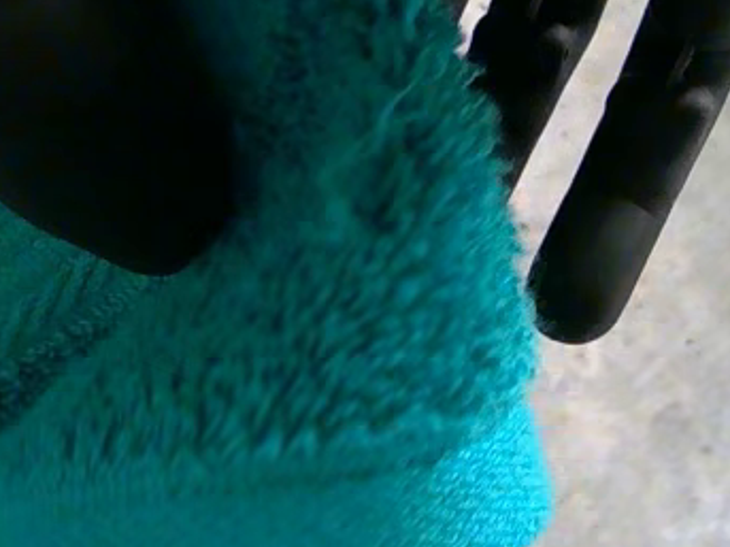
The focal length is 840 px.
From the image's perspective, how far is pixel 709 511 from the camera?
0.790 metres

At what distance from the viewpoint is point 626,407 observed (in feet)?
2.529

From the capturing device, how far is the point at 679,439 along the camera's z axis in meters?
0.795

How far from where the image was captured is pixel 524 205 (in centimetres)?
77.0

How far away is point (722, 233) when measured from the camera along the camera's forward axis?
0.901 metres

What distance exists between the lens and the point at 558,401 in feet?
2.400

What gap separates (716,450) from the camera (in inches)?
32.11

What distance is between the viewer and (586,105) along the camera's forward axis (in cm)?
84.4
